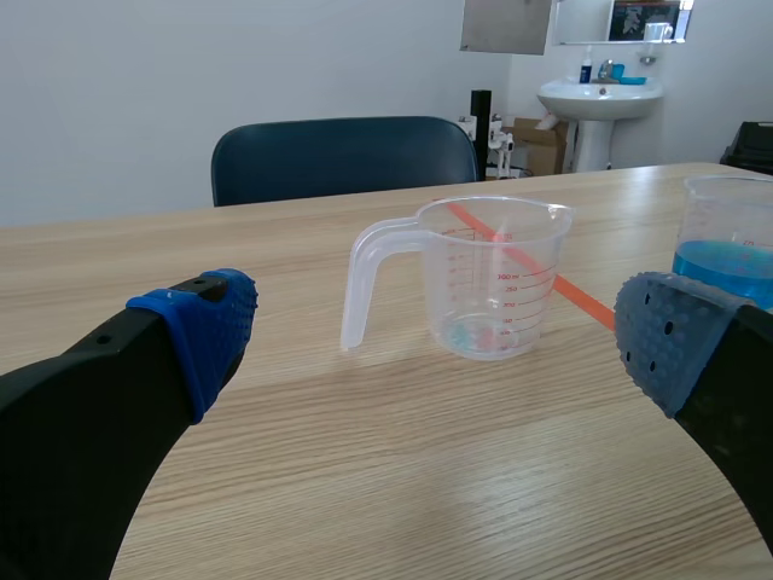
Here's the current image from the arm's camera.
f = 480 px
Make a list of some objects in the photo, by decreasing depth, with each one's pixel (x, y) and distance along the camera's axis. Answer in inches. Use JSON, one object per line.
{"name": "cardboard box", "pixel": [546, 149], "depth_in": 96.4}
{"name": "metal faucet", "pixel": [605, 71], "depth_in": 91.6}
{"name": "dark blue bottle", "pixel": [586, 68], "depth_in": 91.5}
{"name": "white pedestal sink", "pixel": [596, 108], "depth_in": 89.4}
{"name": "dark blue chair", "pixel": [280, 161], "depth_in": 29.7}
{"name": "clear plastic measuring cup", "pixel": [726, 233], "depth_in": 13.0}
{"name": "clear plastic measuring cup", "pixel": [490, 264], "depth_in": 10.1}

